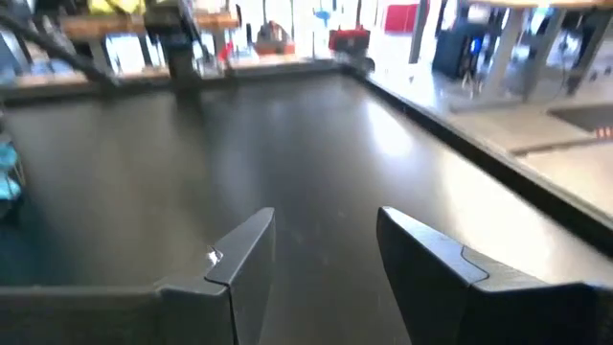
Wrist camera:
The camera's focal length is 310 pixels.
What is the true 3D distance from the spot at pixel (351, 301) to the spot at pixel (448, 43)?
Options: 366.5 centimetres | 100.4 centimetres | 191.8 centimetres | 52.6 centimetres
366.5 centimetres

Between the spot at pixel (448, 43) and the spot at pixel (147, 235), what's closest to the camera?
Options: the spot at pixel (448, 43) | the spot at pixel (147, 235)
the spot at pixel (147, 235)

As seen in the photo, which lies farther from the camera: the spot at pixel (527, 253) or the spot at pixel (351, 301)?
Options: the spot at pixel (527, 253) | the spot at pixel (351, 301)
the spot at pixel (527, 253)

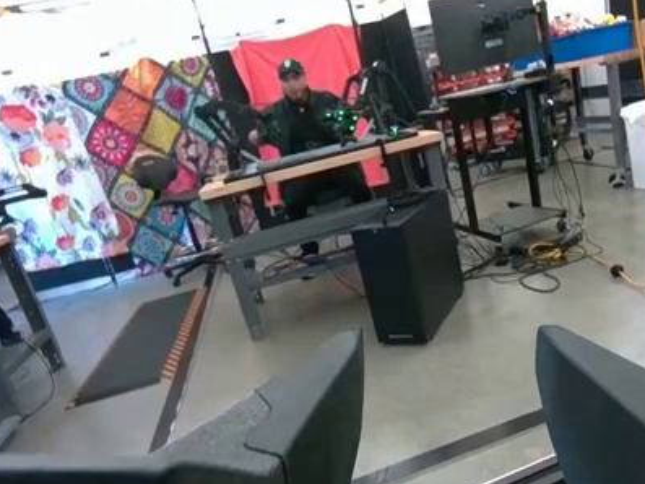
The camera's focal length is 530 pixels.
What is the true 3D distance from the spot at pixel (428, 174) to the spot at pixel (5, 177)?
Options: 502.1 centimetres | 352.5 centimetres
352.5 centimetres

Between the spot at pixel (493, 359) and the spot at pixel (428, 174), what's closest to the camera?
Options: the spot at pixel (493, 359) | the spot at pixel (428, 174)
the spot at pixel (493, 359)

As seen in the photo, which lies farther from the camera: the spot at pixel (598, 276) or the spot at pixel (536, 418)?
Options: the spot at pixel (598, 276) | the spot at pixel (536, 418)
the spot at pixel (598, 276)

